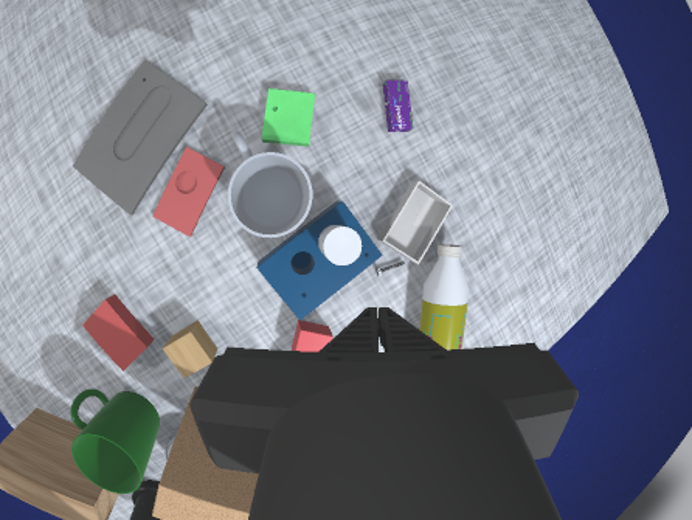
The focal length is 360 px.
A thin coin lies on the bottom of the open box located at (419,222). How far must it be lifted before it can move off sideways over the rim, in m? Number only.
0.022
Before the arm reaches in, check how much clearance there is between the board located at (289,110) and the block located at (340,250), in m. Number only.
0.073
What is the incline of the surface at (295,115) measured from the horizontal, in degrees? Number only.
0
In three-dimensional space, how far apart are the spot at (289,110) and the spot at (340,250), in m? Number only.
0.172
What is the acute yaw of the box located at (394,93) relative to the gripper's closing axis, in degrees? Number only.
84
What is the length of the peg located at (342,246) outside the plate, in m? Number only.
0.040
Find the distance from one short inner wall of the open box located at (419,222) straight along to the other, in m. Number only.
0.080
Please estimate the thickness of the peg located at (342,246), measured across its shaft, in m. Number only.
0.037
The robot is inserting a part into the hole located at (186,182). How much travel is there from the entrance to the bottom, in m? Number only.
0.004
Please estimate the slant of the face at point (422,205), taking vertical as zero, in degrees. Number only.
89
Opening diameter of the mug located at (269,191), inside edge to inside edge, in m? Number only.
0.075
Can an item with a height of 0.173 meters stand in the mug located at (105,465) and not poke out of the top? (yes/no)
No.
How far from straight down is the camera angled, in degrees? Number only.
14
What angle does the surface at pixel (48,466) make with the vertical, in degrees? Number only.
0
